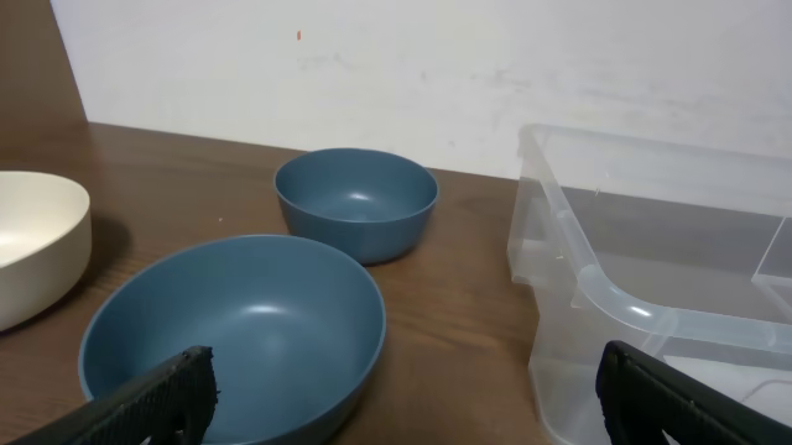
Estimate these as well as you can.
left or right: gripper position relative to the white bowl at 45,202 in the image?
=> right
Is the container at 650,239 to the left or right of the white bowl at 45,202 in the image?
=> right
